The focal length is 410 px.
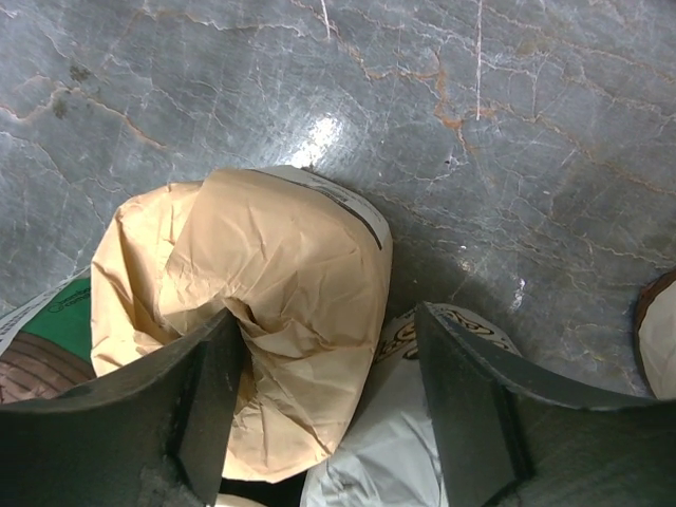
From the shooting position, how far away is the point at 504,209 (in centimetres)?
21.9

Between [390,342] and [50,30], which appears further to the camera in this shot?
[50,30]

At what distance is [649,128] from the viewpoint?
0.199 metres

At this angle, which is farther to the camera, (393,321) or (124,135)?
(124,135)

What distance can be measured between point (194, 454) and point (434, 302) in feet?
0.549

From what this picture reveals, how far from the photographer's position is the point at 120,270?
0.455 ft

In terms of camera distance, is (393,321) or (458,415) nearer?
(458,415)

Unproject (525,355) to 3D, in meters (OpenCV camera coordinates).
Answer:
(0.106, 0.057, 0.230)

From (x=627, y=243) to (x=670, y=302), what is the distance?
34 millimetres

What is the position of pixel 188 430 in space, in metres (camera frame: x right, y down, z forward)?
(-0.033, 0.039, 0.090)

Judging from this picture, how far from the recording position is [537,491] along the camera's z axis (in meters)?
0.066

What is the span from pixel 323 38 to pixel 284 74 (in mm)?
28

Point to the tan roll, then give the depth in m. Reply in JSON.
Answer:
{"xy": [275, 296], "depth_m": 0.120}

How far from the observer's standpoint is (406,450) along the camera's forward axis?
0.133 meters

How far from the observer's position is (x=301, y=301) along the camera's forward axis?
121 millimetres

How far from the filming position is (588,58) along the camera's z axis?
199 millimetres

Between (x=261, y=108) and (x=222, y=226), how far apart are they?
0.137 metres

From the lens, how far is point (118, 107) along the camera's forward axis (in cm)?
25.0

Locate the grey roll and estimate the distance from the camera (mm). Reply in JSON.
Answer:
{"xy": [401, 465], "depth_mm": 134}
